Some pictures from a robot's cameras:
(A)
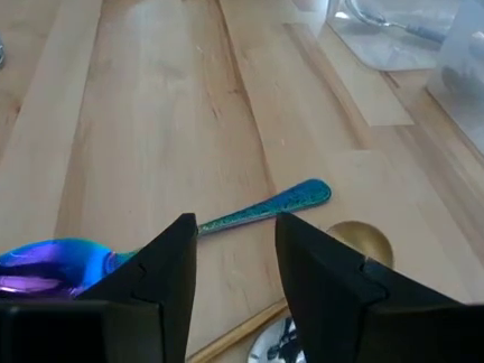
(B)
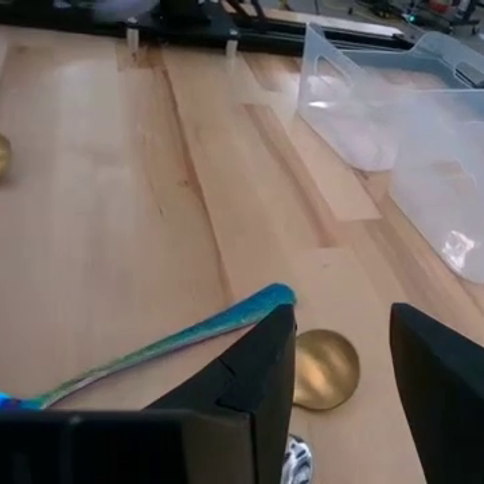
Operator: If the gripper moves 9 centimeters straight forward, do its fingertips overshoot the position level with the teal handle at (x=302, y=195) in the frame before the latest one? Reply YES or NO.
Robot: NO
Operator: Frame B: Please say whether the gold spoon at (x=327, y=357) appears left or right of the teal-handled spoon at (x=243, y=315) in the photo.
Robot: right
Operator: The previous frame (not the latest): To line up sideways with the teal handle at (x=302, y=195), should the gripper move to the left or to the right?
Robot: right
